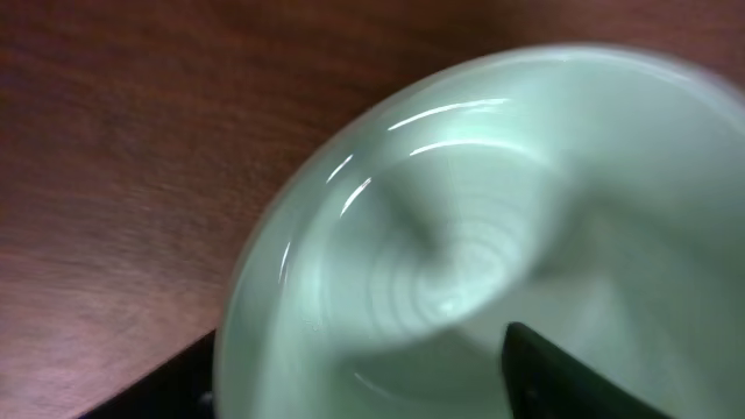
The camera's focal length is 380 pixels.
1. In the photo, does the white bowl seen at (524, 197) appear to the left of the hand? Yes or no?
No
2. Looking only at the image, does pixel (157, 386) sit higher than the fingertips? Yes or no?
No
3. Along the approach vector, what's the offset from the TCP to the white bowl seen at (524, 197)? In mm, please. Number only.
32
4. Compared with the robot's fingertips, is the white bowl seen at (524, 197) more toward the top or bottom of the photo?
Top
